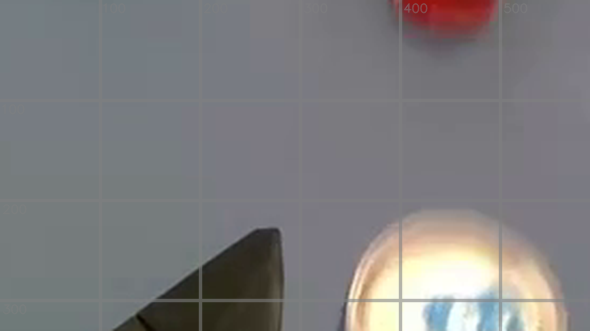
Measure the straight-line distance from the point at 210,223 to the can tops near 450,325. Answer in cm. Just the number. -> 18.6
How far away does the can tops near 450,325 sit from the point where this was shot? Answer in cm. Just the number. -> 15.6
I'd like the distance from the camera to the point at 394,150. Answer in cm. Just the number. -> 35.7
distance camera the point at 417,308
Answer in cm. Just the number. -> 15.9
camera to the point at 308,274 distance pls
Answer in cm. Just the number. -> 31.3
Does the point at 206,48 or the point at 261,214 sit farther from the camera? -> point at 206,48
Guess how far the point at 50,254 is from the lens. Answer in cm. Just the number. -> 31.3
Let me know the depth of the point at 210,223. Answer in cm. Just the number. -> 32.7
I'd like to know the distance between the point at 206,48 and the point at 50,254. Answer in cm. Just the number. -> 14.3
